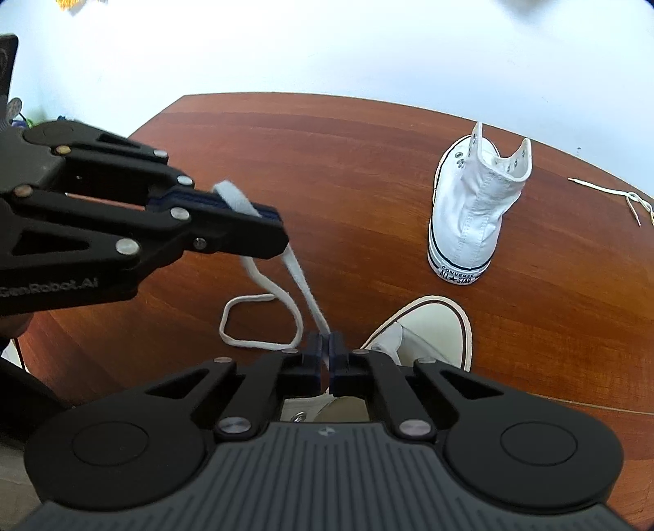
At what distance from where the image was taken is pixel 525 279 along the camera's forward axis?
287 mm

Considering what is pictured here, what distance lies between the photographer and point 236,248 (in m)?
0.123

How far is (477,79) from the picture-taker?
43.2 centimetres

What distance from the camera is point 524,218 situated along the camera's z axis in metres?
0.339

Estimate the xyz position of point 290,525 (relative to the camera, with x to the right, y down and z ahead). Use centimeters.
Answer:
(-0.5, 3.5, 3.0)

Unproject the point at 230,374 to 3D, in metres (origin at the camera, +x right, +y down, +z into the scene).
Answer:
(-0.028, 0.033, 0.084)

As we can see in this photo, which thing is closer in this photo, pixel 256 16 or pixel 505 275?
pixel 505 275

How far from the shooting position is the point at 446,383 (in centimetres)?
7.6

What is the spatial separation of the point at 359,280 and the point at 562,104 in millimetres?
511

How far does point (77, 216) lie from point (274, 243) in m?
0.082

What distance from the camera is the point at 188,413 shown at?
0.059 m

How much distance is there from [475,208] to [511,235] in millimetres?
141

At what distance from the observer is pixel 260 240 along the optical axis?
0.127 m

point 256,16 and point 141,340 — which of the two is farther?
point 256,16

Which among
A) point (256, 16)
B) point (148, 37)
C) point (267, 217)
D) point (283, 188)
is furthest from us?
point (148, 37)

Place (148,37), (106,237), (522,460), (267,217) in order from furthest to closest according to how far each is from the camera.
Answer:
(148,37) → (267,217) → (106,237) → (522,460)

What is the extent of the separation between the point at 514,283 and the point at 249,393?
1.014 feet

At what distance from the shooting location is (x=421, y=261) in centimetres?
31.2

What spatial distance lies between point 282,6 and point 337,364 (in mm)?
652

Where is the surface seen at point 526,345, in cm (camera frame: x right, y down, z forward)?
(19.5, 7.9, 24.3)

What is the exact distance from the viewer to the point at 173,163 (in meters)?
0.471

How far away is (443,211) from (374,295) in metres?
0.108
